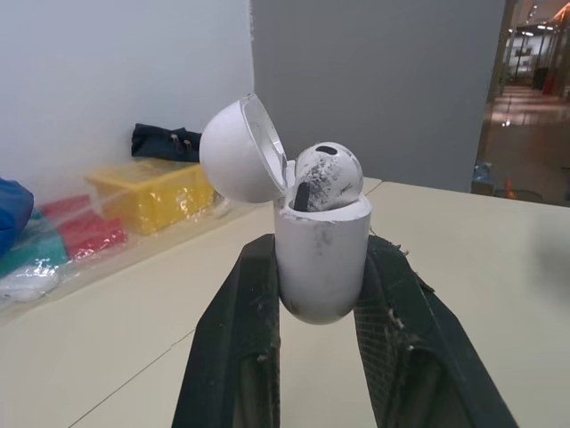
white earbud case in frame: yes
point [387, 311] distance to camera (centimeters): 6.3
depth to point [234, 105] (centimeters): 7.1
